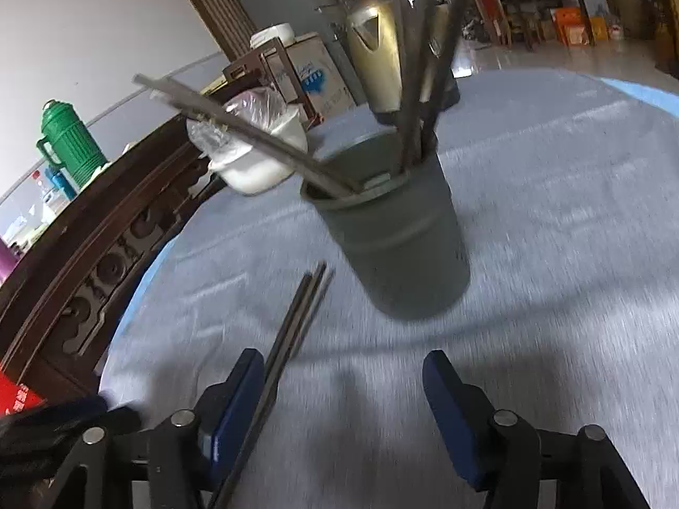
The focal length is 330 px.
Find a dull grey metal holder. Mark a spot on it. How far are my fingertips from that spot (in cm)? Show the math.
Where the fingertips would meet: at (343, 358), depth ≈ 12.9 cm
Dull grey metal holder: at (398, 233), depth ≈ 15.3 cm
Ahead = object depth - fingertip depth = 15.3 - 12.9 = 2.4 cm
Right of the fingertips ≈ 2.6 cm
Down from the fingertips ≈ -5.4 cm
Distance = √(ahead² + right² + down²) = √(2.4² + 2.6² + (-5.4)²) = 6.5 cm
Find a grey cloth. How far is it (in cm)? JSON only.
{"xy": [609, 304], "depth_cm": 13.7}
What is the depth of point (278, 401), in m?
0.203
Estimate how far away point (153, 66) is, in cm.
146.7
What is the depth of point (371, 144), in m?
0.193
